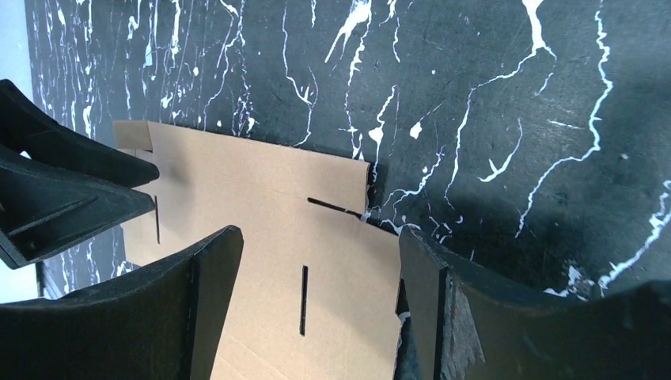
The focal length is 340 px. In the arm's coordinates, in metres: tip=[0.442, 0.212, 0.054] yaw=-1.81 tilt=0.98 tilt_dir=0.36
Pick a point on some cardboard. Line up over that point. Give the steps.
Cardboard: pixel (240, 182)
Going straight down, the gripper lands at: (367, 220)
Gap right in the image ≈ -0.105 m
Gap up in the image ≈ 0.014 m
Image right, in the arm's axes = (cos(yaw), sin(yaw)) = (cos(-1.81), sin(-1.81)) = (-0.237, -0.972)
Image up, in the arm's axes = (-sin(yaw), cos(yaw)) = (0.972, -0.237)
Move = gap right × image right + gap up × image up = -0.105 × (-0.237, -0.972) + 0.014 × (0.972, -0.237) = (0.038, 0.099) m
New position = tip + move = (0.442, 0.212) + (0.038, 0.099) = (0.480, 0.311) m
Distance to move = √(0.038² + 0.099²) = 0.106 m
Lined up before moving (within 0.02 m)? 0.106 ≥ 0.02, so no
